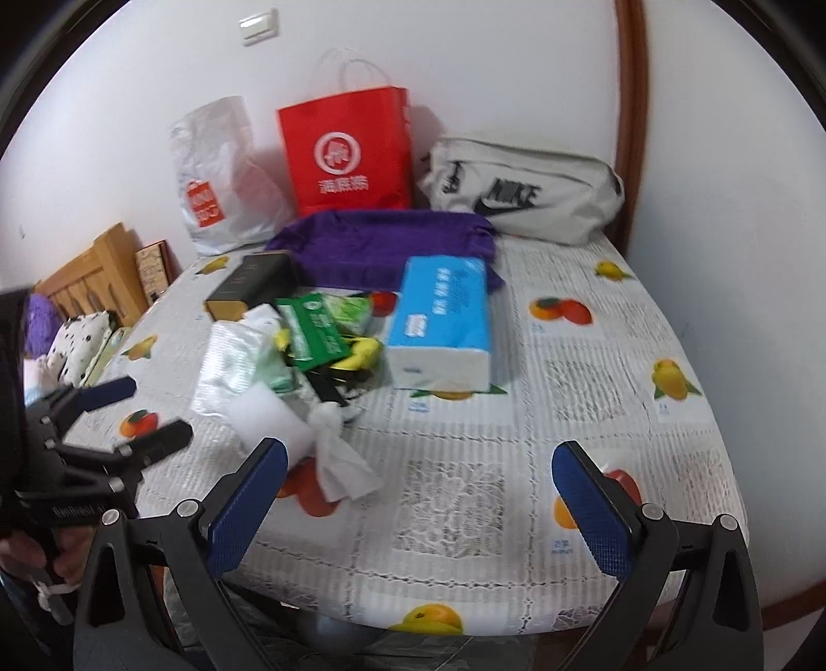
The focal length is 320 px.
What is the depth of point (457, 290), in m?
0.306
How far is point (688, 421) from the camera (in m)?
0.236
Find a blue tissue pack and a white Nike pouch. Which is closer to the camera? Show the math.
Blue tissue pack: at (444, 325), depth ≈ 27.1 cm
White Nike pouch: at (522, 191), depth ≈ 47.5 cm
Comparison: 27.1 < 47.5
Closer to the camera: blue tissue pack
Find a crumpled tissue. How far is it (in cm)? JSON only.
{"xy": [341, 460], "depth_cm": 23.3}
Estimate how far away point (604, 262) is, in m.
0.466
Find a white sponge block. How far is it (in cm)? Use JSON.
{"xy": [274, 421], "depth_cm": 23.9}
